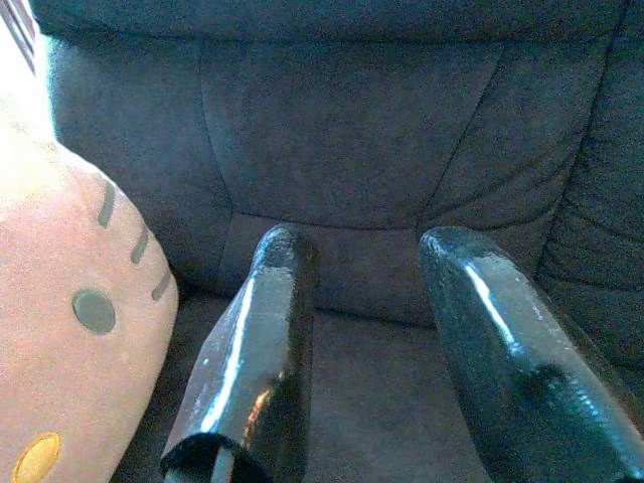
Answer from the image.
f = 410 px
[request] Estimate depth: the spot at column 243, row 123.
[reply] 41.7 centimetres.
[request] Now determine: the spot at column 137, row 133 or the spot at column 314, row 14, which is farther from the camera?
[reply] The spot at column 137, row 133.
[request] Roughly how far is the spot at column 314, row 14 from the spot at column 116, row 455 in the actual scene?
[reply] 40.1 centimetres.
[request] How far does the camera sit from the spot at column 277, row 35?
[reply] 39.3 centimetres.
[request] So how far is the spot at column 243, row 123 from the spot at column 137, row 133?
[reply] 12.7 centimetres.
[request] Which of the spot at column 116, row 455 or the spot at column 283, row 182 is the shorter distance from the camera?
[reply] The spot at column 116, row 455.
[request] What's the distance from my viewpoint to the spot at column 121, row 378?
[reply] 30.1 centimetres.
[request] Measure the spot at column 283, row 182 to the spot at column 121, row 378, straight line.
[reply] 23.4 centimetres.
